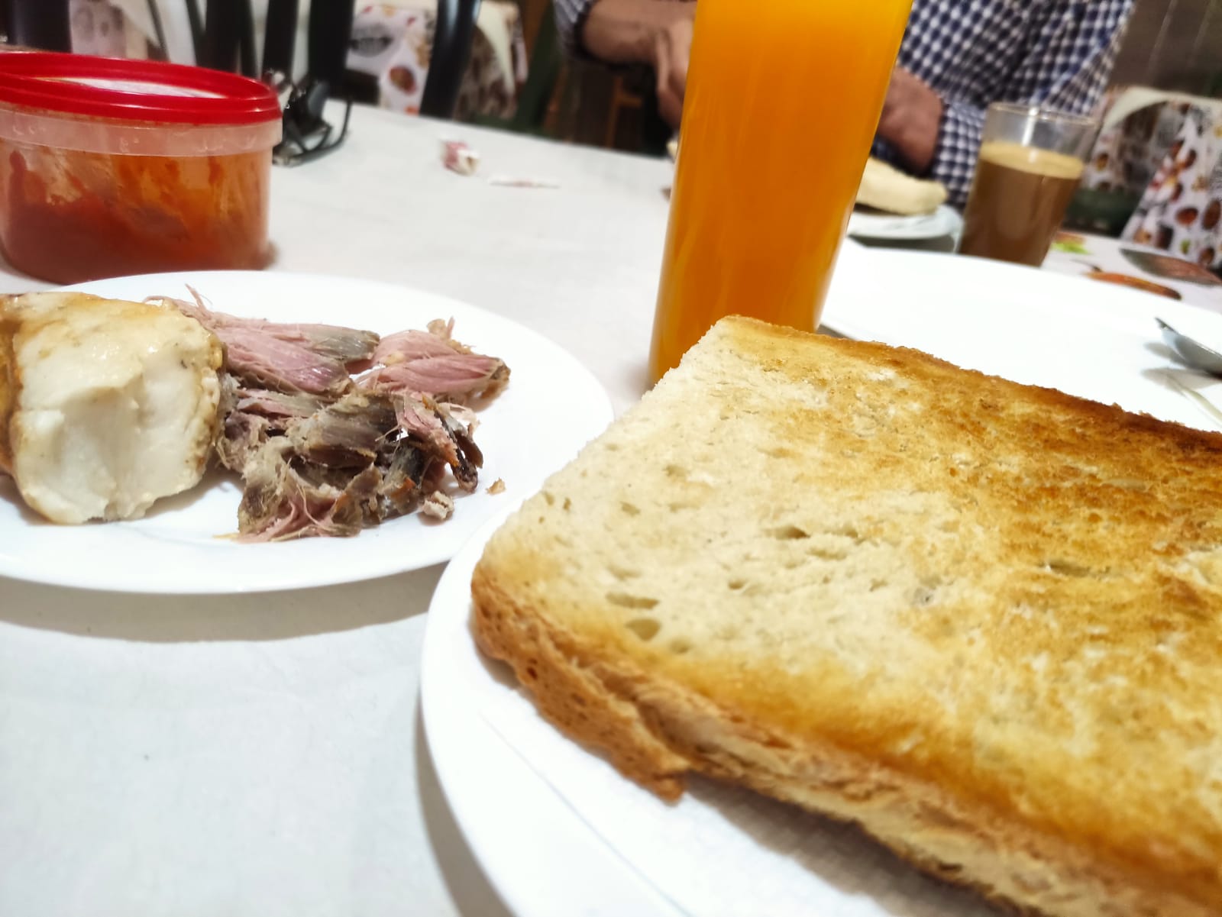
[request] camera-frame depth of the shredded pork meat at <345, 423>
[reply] approximately 26.9 centimeters
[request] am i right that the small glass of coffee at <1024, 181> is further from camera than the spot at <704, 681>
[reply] yes
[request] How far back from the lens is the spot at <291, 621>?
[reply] approximately 24.6 centimeters
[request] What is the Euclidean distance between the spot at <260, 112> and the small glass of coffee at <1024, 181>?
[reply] approximately 39.0 centimeters
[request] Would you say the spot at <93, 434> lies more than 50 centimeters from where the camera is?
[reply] no
